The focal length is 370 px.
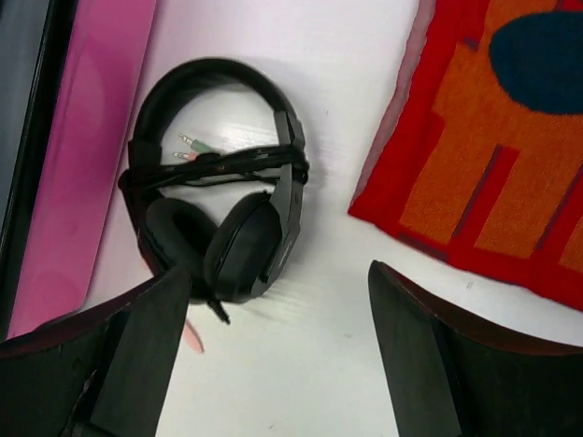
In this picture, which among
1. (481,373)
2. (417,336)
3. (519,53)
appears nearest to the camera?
(481,373)

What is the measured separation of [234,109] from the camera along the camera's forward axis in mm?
330

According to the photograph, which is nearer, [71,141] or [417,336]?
[417,336]

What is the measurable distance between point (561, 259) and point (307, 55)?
0.814ft

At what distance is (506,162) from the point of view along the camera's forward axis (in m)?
0.257

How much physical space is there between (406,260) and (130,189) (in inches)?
9.12

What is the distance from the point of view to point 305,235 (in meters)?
0.319

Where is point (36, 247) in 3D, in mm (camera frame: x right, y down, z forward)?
(-186, 21, 266)

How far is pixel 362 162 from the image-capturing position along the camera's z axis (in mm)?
305

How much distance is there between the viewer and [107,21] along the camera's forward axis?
0.864 feet

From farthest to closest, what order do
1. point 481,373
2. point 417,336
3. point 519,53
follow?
1. point 519,53
2. point 417,336
3. point 481,373

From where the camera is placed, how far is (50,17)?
8.92 inches

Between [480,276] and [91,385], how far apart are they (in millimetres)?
277

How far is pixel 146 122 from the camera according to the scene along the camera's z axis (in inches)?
12.09

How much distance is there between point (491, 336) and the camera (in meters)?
0.074

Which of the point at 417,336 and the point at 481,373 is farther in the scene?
the point at 417,336

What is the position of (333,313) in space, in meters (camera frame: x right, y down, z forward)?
(0.036, 0.081, 0.315)

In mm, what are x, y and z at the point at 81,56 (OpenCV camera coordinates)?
(-143, -110, 250)

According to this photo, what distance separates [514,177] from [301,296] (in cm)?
18.8

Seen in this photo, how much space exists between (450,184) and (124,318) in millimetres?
241

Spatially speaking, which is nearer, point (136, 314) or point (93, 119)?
point (136, 314)

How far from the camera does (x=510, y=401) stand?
5.5 cm

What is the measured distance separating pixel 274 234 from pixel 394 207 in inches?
3.68
